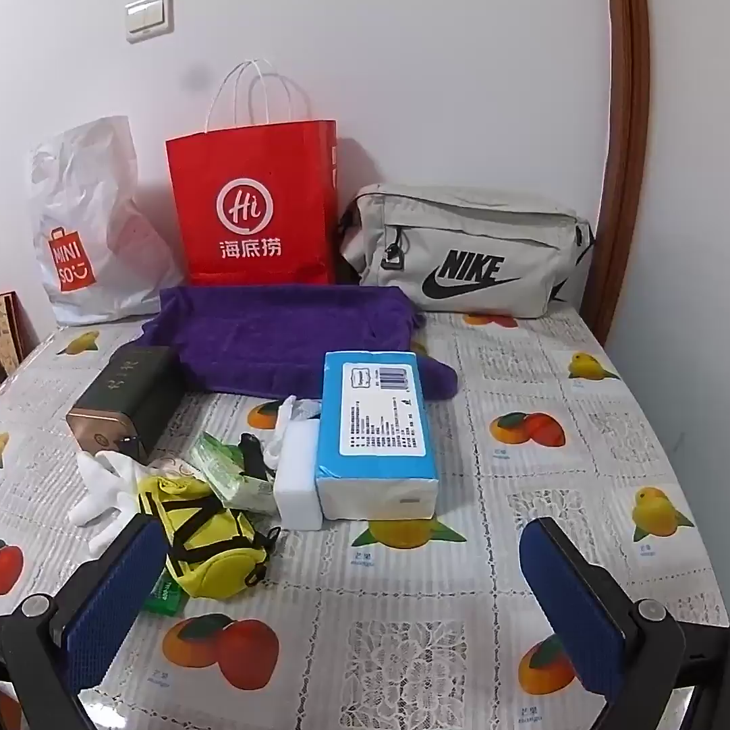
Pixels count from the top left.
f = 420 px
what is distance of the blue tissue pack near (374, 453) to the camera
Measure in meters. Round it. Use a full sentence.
Along the camera's viewing axis, the blue tissue pack near (374, 453) is 0.30m out.
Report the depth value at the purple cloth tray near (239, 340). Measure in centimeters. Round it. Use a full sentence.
The estimated depth of the purple cloth tray near (239, 340) from the camera is 54cm.
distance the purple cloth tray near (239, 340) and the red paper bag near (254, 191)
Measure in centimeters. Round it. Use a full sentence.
In the real scene, the purple cloth tray near (239, 340) and the red paper bag near (254, 191) are separated by 21cm, point to point.
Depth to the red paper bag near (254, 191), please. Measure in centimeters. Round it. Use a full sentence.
The depth of the red paper bag near (254, 191) is 52cm.
